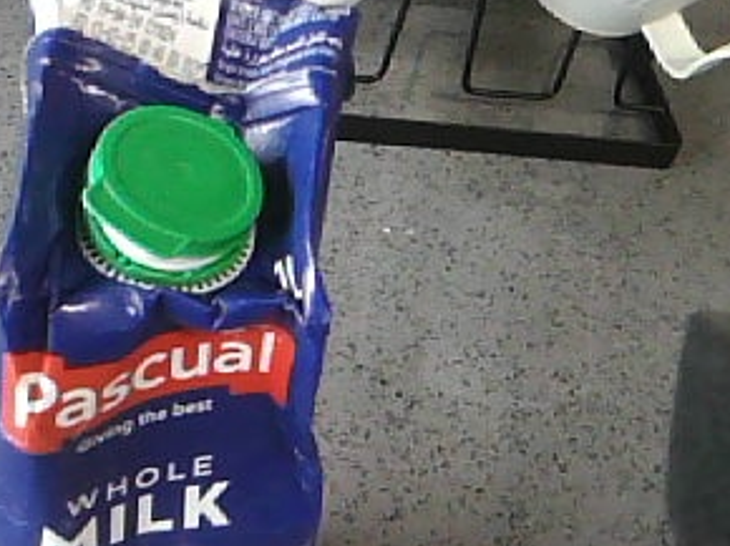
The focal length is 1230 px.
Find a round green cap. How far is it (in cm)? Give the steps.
Pixel: (174, 195)
Edge pixels: (149, 278), (194, 110)
Apparent size = √((194 - 149)² + (278 - 110)²) = 174 px
Real size ≈ 3.1 cm
Distance = focal length × real size / apparent size = 1230 × 3.1 / 174 = 21.9 cm
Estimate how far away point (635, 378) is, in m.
0.443
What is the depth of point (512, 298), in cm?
46.3
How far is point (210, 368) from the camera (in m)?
0.221
